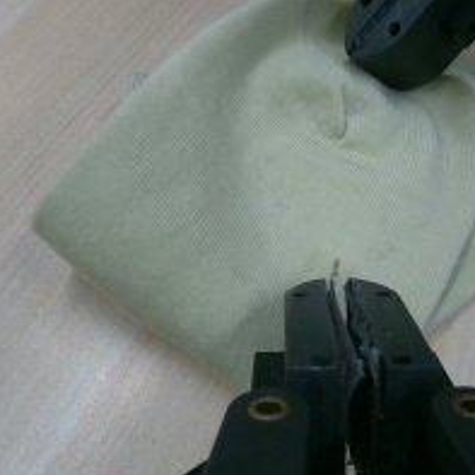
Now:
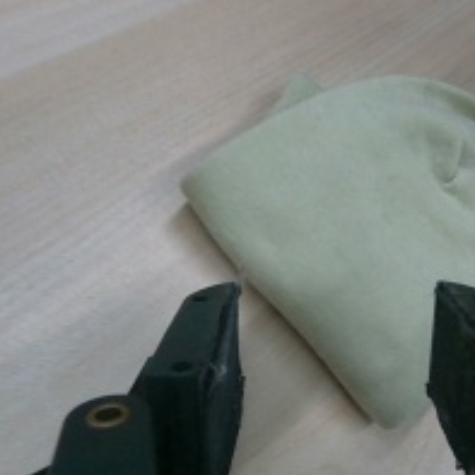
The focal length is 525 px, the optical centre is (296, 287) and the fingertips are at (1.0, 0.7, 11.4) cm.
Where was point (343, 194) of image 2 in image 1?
[222, 194]
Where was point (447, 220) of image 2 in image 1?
[353, 177]
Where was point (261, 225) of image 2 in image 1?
[135, 262]
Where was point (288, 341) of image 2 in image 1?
[202, 378]
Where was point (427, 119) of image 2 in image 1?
[291, 75]
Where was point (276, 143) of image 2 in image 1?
[116, 163]
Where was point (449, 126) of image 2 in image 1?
[320, 73]
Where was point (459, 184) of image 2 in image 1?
[354, 135]
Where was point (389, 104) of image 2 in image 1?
[238, 75]
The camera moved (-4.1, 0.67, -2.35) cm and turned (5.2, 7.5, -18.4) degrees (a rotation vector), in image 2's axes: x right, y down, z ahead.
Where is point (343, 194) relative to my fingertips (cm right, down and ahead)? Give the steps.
Match in image 1: (222, 194)
Lens distortion: small
Corrected for the turn = (222, 194) rotated by (-5.2, -7.5, 18.4) degrees = (179, 210)
Disparity in x = 179 − 343 = -164 px
Pixels from centre = 179 − 296 = -117 px
Depth = (focal length × move right − pixels from centre × move ahead) / disparity = (525 × (-4.1) − (-117) × (-2.35)) / (-164) = (-2152.5 − 274.95) / (-164) = -2427.45 / (-164) = 14.8 cm
Right of the camera = (x − centre x) × depth / focal length = (343 − 296) × 14.8 / 525 = 1.3 cm
Down from the camera = (y − centre y) × depth / focal length = (194 − 287) × 14.8 / 525 = -2.6 cm
From the fingertips = (right, down, depth) − fingertips = (1.3, -2.6, 14.8) − (1.0, 0.7, 11.4) = (0.3, -3.3, 3.4) cm
Between the fingers? no
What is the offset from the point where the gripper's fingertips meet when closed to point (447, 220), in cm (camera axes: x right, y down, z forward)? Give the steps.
Match in image 1: (353, 177)
Lens distortion: small
Corrected for the turn = (353, 177) rotated by (-5.2, -7.5, 18.4) degrees = (308, 238)
Disparity in x = 308 − 447 = -139 px
Pixels from centre = 308 − 296 = 12 px
Depth = (focal length × move right − pixels from centre × move ahead) / disparity = (525 × (-4.1) − 12 × (-2.35)) / (-139) = (-2152.5 − (-28.2)) / (-139) = -2124.3 / (-139) = 15.3 cm
Right of the camera = (x − centre x) × depth / focal length = (447 − 296) × 15.3 / 525 = 4.4 cm
Down from the camera = (y − centre y) × depth / focal length = (220 − 287) × 15.3 / 525 = -2.0 cm
From the fingertips = (right, down, depth) − fingertips = (4.4, -2.0, 15.3) − (1.0, 0.7, 11.4) = (3.4, -2.7, 3.9) cm
Between the fingers? no
